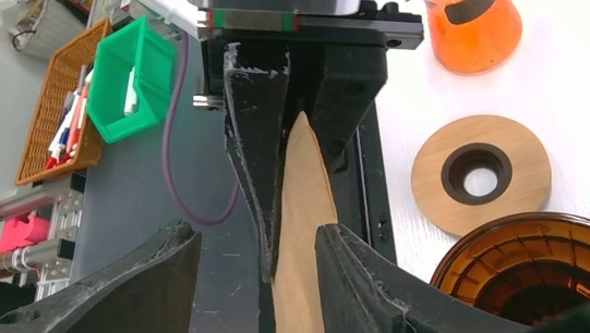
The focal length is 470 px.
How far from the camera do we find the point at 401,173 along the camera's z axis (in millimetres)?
507

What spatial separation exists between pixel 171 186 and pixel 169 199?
2.6cm

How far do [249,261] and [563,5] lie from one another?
1.421 feet

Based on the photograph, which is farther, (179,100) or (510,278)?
(179,100)

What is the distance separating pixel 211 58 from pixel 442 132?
1.147 ft

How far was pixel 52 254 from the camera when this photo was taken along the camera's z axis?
0.746 meters

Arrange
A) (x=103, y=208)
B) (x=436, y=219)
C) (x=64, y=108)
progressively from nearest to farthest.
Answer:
(x=436, y=219) → (x=103, y=208) → (x=64, y=108)

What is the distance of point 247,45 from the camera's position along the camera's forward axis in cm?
15.5

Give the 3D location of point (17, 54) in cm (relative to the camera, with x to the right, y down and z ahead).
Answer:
(-151.2, -61.0, 246.1)

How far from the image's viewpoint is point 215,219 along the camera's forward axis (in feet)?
2.032

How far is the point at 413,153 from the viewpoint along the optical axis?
1.671ft

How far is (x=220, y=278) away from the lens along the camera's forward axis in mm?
578

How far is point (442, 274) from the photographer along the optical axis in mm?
243

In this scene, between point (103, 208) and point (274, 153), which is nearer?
point (274, 153)

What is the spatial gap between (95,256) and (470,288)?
62.5cm

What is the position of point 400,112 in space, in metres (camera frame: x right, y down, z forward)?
(0.118, -0.060, 0.536)

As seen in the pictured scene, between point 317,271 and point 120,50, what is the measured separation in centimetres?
75.3

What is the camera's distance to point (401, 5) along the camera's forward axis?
1.951 ft

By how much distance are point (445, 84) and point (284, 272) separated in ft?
1.255

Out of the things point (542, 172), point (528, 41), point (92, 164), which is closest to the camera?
point (542, 172)

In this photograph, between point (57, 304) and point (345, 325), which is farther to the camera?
point (345, 325)

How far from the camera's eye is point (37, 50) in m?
2.493

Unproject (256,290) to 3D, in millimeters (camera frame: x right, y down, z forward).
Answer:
(-45, 144, 543)
